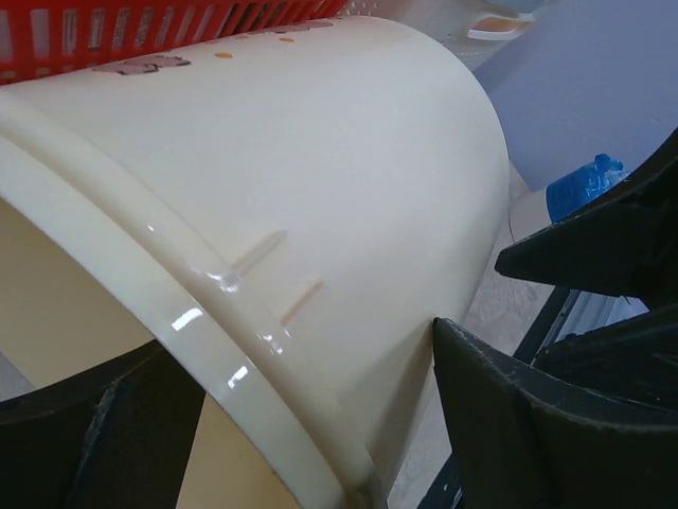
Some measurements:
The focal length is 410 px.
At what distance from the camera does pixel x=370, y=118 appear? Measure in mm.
147 mm
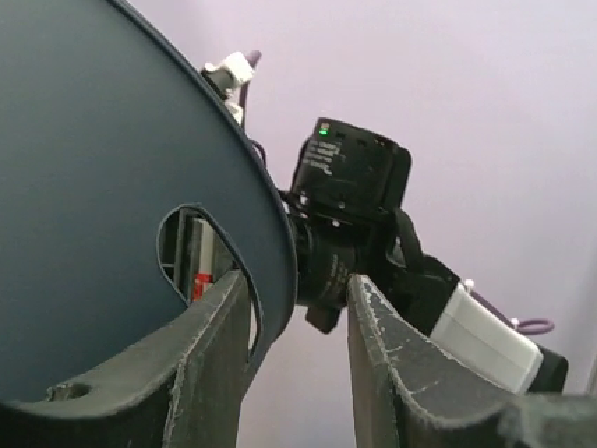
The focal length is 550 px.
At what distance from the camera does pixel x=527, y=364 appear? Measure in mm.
495 mm
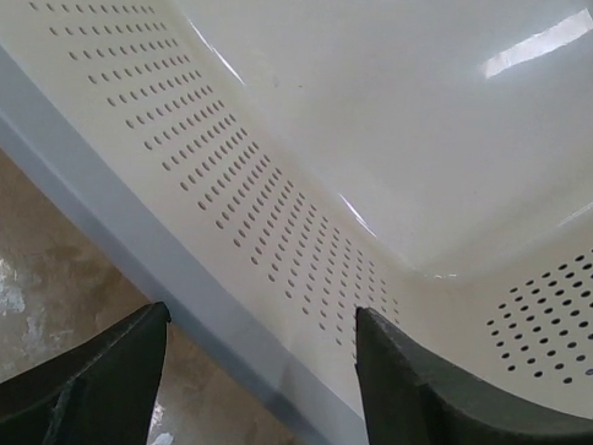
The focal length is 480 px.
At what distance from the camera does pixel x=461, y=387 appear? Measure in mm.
85 mm
